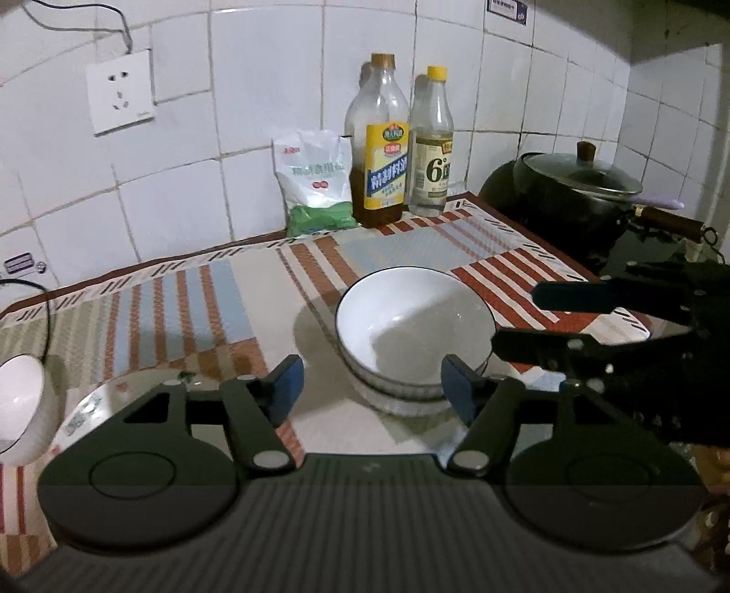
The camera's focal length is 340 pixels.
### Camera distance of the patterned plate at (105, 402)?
About 204mm from the camera.

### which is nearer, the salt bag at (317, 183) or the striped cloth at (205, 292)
The striped cloth is in front.

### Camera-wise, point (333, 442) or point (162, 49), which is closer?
Point (333, 442) sits closer.

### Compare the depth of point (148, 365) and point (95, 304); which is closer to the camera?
The nearer one is point (148, 365).

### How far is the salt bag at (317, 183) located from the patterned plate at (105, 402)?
Looks like 385mm.

